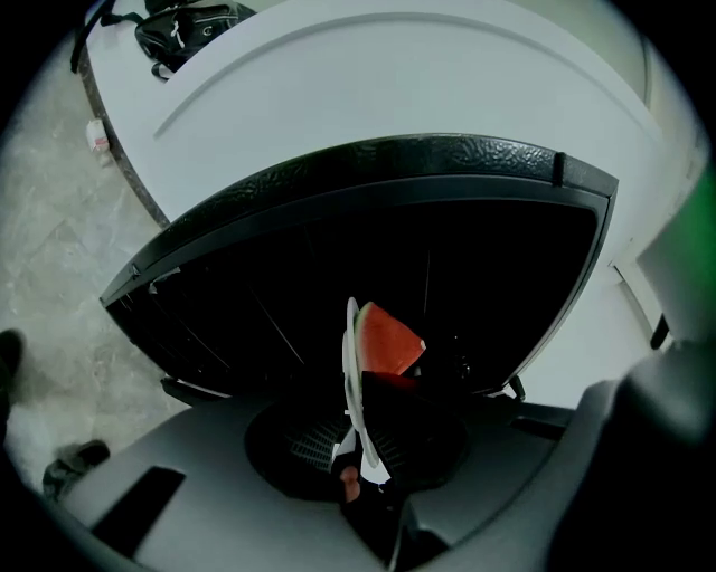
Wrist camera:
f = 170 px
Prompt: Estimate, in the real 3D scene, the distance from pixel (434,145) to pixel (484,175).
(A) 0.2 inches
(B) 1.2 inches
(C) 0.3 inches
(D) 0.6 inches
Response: (B)

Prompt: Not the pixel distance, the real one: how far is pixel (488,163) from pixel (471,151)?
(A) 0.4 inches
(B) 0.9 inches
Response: (A)

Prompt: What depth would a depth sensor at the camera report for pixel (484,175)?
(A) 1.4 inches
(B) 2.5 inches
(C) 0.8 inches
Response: (B)

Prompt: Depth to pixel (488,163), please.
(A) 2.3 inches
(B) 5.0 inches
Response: (A)

